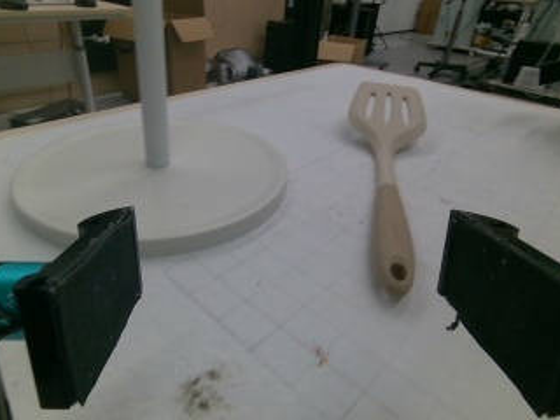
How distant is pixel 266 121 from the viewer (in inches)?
17.12

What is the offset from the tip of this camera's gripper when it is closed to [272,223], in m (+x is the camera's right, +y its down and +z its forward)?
(-0.008, 0.003, 0.148)

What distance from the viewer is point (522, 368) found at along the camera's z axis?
7.4 centimetres

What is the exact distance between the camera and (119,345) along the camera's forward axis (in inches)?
6.43

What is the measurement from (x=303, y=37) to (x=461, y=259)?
5.015ft

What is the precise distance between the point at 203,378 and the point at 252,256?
0.085m

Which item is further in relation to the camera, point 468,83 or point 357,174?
point 468,83

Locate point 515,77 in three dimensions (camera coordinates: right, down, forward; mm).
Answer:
(1902, -1073, 3207)

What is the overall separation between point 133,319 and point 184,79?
2.256m

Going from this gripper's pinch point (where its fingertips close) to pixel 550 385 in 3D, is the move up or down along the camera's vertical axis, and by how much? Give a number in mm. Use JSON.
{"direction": "down", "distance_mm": 24}

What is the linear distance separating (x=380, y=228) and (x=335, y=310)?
6.8cm

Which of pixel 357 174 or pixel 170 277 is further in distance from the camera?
pixel 357 174

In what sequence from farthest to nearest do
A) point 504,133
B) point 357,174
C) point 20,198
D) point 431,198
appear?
point 504,133 → point 357,174 → point 431,198 → point 20,198

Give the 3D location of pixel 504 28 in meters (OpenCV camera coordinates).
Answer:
(2.587, -2.095, 4.553)

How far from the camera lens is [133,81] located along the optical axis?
91.78 inches

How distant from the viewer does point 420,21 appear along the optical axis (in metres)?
5.270

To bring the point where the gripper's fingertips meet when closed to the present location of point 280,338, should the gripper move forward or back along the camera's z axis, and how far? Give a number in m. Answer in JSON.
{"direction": "forward", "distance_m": 0.064}

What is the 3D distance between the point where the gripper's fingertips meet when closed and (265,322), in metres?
0.087

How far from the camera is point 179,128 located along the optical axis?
1.196 ft

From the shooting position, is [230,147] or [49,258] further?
[230,147]

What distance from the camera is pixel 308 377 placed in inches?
6.36

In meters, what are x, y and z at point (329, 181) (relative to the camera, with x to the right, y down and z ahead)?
(0.041, -0.024, 0.321)

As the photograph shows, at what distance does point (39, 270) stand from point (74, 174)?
23.0 cm

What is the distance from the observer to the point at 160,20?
0.792 ft

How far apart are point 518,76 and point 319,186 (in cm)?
357.5

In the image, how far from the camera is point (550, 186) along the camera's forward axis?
13.65 inches

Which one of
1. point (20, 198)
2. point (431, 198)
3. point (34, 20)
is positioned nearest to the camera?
point (20, 198)
